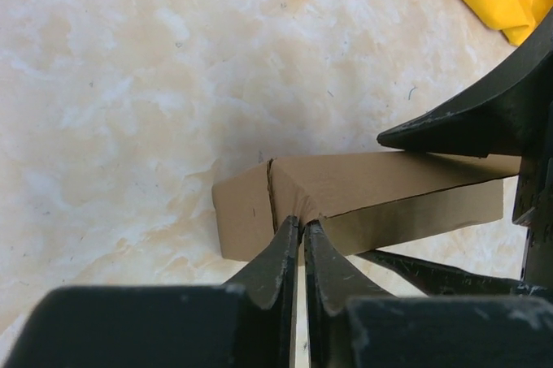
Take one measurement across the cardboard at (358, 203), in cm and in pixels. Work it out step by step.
Physical size ≈ 19.0 cm
Endpoints: (216, 211), (501, 195)
Size in the image = √((501 − 216)² + (211 − 195)²) = 285 px
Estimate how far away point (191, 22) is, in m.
0.251
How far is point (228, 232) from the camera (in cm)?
22.2
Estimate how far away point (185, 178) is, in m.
0.235
